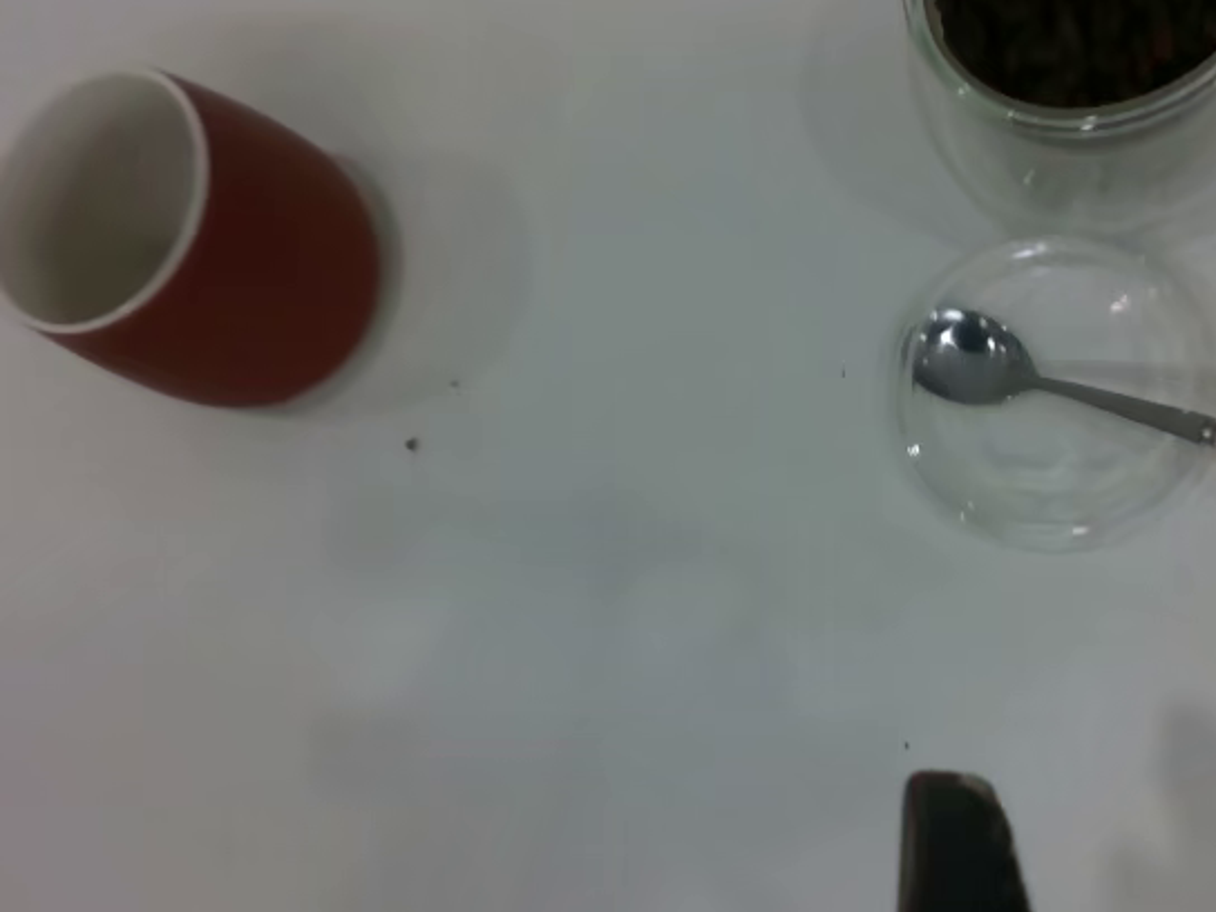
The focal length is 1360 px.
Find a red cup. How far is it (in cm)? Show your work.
Position in the image: (186, 244)
Edge pixels: (121, 373), (252, 109)
Size in the image = √((252 - 121)² + (373 - 109)²) = 295 px
Physical size ≈ 9.0 cm
Depth = focal length · physical size / size in the image = 1360 · 9.0 / 295 = 41.5 cm
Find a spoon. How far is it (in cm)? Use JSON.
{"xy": [971, 363], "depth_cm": 39.0}
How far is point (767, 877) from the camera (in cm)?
38.8
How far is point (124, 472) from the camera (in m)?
0.485
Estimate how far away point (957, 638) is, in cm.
38.1
